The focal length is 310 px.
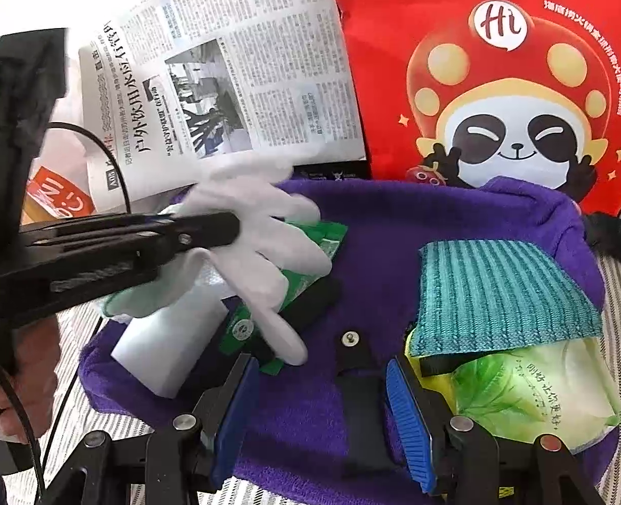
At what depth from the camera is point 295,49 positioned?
188 millimetres

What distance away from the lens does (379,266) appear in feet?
0.724

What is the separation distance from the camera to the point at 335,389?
17.3 cm

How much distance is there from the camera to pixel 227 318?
0.225m

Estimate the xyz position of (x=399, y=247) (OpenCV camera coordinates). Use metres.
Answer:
(0.066, -0.004, 0.226)

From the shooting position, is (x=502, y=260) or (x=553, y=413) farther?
(x=502, y=260)

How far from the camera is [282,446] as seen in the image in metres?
0.157

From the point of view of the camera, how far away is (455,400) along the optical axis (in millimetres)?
114

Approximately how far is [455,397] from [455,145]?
0.167 meters

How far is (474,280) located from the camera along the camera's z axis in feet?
0.464

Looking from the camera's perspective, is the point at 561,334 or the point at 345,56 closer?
the point at 561,334

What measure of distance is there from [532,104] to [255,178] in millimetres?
186

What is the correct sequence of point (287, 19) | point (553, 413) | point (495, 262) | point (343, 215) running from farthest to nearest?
1. point (343, 215)
2. point (287, 19)
3. point (495, 262)
4. point (553, 413)

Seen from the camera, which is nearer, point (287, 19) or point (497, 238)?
point (287, 19)

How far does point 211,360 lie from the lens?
0.206m

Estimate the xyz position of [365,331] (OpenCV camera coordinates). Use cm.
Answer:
(3.5, 5.0, 19.1)

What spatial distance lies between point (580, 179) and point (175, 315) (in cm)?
31.2

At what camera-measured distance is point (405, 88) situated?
185 millimetres

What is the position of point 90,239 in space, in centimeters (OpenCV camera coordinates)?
(-9.0, -0.7, 10.5)

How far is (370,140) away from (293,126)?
0.201ft

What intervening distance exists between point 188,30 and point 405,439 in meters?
0.292

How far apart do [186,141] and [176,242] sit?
0.178 meters

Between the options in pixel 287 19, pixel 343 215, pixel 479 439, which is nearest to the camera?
pixel 479 439
